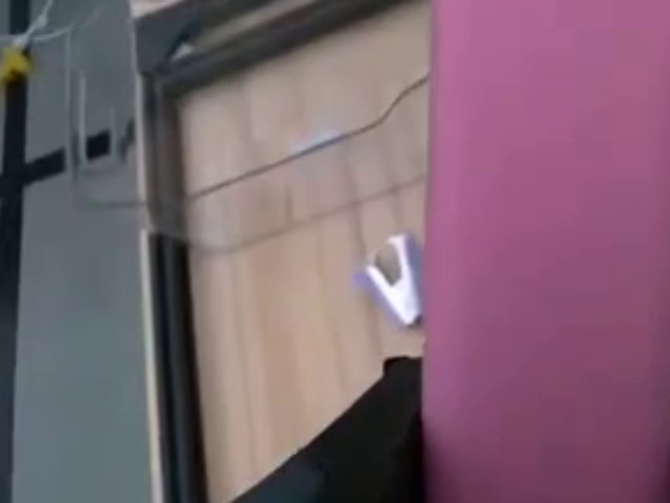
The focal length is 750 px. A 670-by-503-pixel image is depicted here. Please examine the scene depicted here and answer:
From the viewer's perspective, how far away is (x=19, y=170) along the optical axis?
6.771 feet

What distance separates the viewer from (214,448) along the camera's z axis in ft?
1.64

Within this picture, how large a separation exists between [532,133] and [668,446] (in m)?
0.04

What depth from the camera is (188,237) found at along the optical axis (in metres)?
0.55

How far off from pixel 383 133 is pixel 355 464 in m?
0.46

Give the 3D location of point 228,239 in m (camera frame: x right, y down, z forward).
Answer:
(-0.072, -0.008, 0.555)

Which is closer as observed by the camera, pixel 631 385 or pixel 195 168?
pixel 631 385

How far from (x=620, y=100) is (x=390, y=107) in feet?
1.46

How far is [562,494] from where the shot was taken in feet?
0.26

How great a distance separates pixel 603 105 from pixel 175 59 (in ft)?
1.91

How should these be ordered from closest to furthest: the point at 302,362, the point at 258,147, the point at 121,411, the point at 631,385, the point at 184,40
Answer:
1. the point at 631,385
2. the point at 302,362
3. the point at 258,147
4. the point at 184,40
5. the point at 121,411

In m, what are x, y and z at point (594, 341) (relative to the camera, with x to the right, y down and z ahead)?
(0.028, 0.010, 0.078)

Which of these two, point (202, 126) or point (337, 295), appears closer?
point (337, 295)

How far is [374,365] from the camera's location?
47.0 centimetres

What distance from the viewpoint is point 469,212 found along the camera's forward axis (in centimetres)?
8.2

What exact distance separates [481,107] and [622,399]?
36 mm

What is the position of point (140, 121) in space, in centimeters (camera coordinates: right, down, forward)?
(-14.1, -9.7, 59.5)

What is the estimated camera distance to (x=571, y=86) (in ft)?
0.27

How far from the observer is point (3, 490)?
1699 millimetres

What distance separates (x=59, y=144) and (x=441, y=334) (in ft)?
6.83

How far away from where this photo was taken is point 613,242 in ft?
0.26

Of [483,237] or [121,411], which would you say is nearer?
[483,237]

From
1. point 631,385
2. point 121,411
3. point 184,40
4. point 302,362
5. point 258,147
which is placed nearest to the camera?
point 631,385
